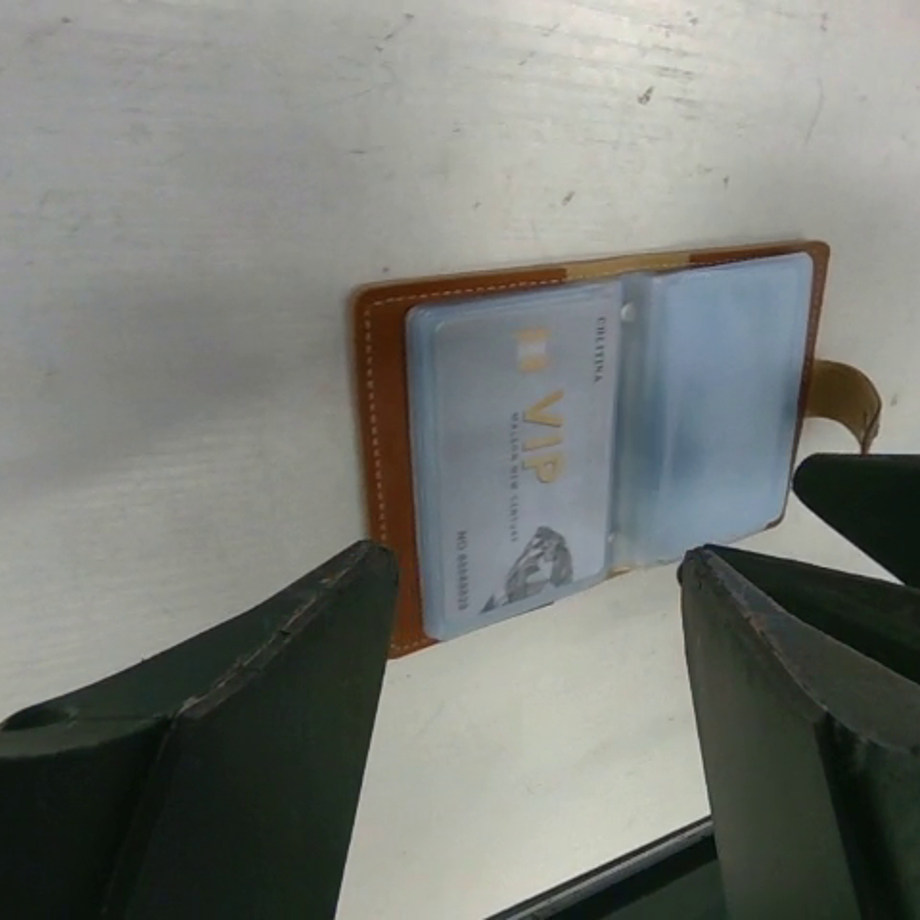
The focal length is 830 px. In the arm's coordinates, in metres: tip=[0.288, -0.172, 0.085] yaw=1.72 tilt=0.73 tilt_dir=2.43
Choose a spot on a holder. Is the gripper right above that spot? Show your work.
Holder: pixel (384, 382)
Where the gripper would land: (376, 432)
Error right in the image ≈ 0.003 m
Error up in the image ≈ 0.012 m
Image right, in the arm's axes = (cos(yaw), sin(yaw)) = (cos(1.72), sin(1.72)) = (-0.149, 0.989)
Image up, in the arm's axes = (-sin(yaw), cos(yaw)) = (-0.989, -0.149)
Move = error right * image right + error up * image up = 0.003 * (-0.149, 0.989) + 0.012 * (-0.989, -0.149) = (-0.012, 0.001) m
New position = tip + move = (0.288, -0.172) + (-0.012, 0.001) = (0.276, -0.171) m
Distance to move = sqrt((-0.012)^2 + 0.001^2) = 0.012 m
Lined up (within 0.02 m)? 0.012 < 0.02, so yes
